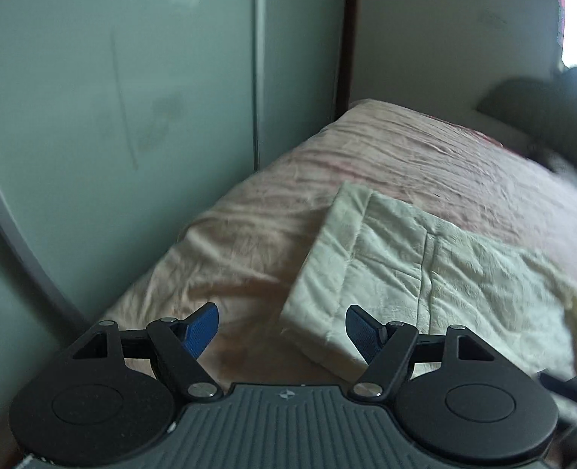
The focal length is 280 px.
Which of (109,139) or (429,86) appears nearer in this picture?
(109,139)

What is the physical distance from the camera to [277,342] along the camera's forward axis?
0.643ft

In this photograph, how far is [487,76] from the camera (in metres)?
0.969

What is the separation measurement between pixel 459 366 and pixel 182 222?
72.8cm

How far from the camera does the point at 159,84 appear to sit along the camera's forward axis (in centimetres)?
48.7

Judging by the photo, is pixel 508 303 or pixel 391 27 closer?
pixel 508 303

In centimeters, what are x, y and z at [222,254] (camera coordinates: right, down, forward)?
(-6.0, 1.8, 25.1)

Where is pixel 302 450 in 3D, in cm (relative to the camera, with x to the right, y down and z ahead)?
(0.3, 4.2, 4.3)

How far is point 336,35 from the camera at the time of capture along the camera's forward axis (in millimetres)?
1168

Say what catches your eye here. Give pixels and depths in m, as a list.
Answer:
- bed (252, 223): 0.279 m
- cream pants (422, 261): 0.249 m

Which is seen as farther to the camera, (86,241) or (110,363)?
(86,241)

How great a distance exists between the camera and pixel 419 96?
1.249 metres

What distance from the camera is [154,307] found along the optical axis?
0.207 metres

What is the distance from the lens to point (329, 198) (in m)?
0.331

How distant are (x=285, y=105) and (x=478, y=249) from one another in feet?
2.977

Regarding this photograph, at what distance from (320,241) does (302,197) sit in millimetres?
97

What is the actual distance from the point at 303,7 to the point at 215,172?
0.765 metres

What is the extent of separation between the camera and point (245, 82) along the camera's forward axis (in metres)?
0.727
